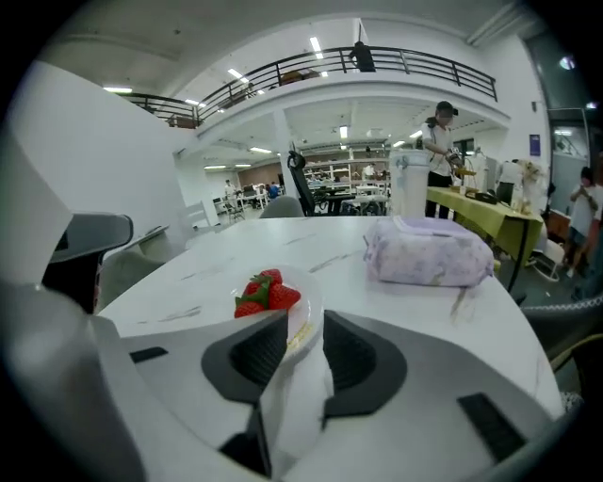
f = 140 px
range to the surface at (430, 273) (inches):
5
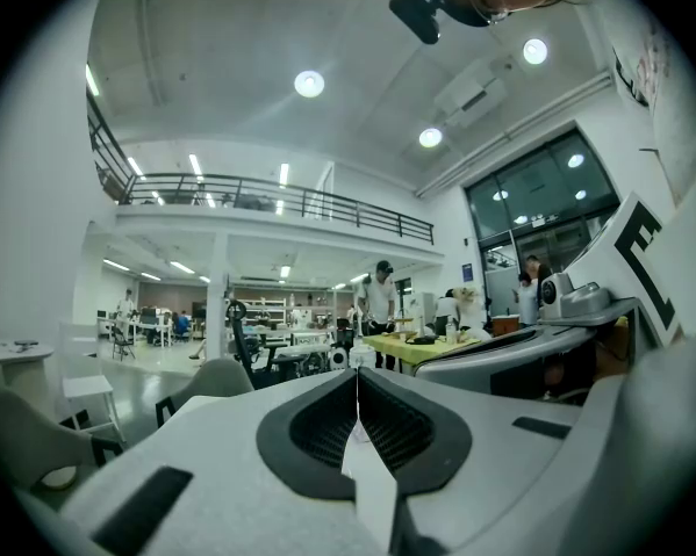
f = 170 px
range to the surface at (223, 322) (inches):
95
